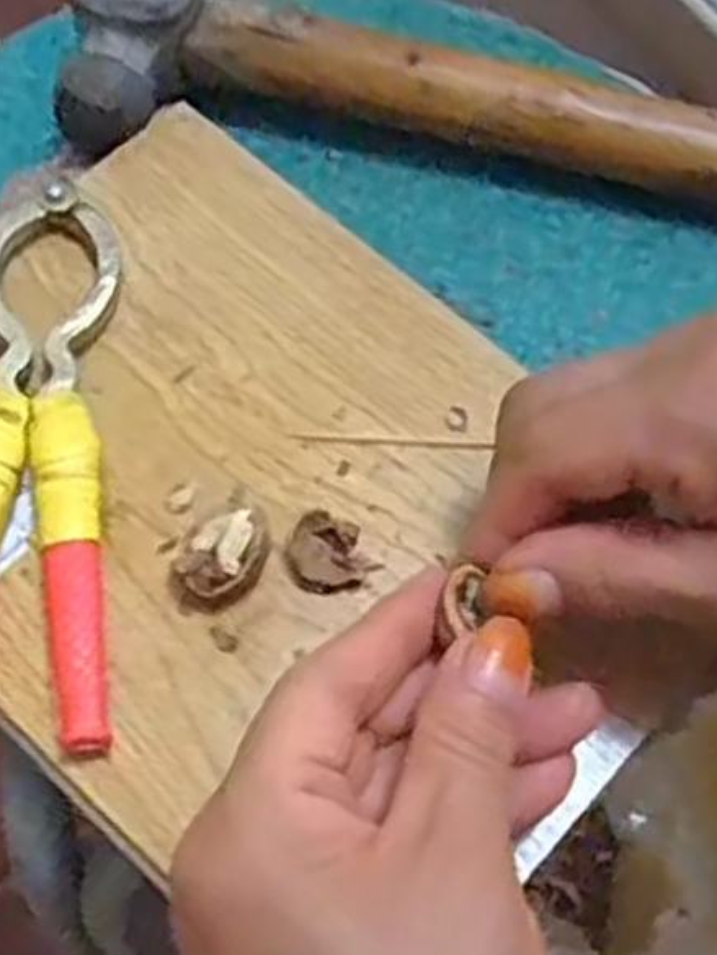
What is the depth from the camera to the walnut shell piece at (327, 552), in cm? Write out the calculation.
Edge pixels: (285, 563), (379, 563)
Real size parallel to the image plane ≈ 2.5 cm
Size in the image = 379 - 285 = 94 px
Focal length ≈ 1190 px
Depth = focal length · real size / size in the image = 1190 · 2.5 / 94 = 31.6 cm
